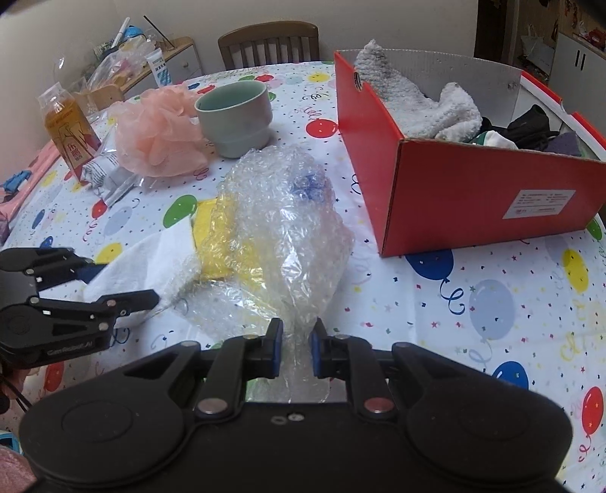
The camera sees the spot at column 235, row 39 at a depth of 92.4 centimeters.
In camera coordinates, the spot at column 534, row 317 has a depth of 16.6 centimeters.
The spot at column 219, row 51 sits 100.5 centimeters from the camera.
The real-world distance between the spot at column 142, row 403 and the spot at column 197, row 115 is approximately 31.2 centimeters.
